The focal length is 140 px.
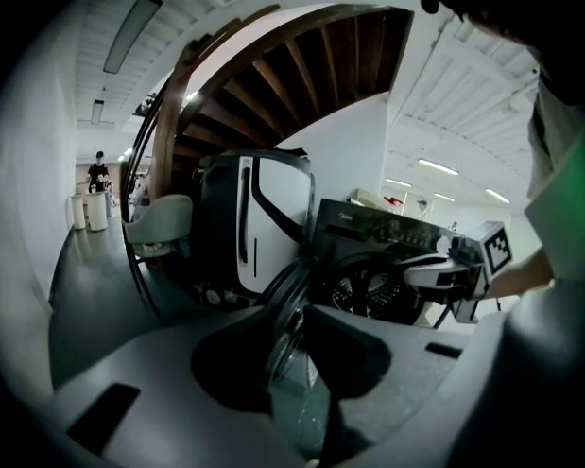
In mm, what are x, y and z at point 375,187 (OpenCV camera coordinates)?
(1091, -609, 1678)

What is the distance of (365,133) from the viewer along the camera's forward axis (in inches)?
60.01

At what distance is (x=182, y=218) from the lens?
73.2 centimetres

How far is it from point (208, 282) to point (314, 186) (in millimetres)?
1460

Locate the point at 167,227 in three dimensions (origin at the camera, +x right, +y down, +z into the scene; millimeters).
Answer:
(-701, -39, 649)

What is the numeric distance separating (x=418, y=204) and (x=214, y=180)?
606.2cm

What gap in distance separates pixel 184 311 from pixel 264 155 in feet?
3.81

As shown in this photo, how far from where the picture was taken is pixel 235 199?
28.34 inches

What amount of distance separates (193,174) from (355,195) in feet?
6.74

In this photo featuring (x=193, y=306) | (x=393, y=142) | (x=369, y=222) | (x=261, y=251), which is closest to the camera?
(x=369, y=222)

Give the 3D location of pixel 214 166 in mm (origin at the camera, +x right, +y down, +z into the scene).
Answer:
(-437, -378, 696)

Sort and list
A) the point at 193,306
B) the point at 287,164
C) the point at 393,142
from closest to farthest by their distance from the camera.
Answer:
the point at 287,164 < the point at 193,306 < the point at 393,142

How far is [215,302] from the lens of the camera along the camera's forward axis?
0.91 m

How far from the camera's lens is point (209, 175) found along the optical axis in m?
0.71

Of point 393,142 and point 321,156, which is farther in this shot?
point 393,142

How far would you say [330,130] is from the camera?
162.0cm

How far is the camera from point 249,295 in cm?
89.4

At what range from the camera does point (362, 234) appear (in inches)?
19.15

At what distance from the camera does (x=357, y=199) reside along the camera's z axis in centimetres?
156.6

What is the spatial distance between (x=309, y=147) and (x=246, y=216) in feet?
5.12

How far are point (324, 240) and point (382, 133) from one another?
76.56 inches

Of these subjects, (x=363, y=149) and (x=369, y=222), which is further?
(x=363, y=149)

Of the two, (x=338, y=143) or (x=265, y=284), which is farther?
(x=338, y=143)
